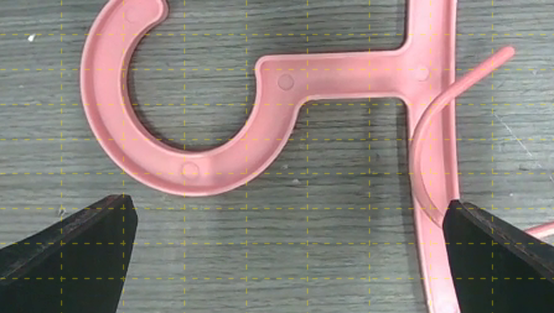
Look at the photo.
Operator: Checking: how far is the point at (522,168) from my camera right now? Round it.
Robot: roughly 19 cm
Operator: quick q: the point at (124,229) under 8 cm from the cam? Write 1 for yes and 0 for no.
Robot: 0
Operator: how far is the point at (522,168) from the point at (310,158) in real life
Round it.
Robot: roughly 7 cm
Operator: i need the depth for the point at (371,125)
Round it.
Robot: roughly 19 cm
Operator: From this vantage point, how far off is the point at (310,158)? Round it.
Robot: roughly 19 cm
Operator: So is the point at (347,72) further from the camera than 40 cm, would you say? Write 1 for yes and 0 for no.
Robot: 0
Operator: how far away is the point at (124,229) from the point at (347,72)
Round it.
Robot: roughly 9 cm
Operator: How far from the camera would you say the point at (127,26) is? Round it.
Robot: roughly 19 cm
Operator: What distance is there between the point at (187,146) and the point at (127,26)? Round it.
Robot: roughly 5 cm
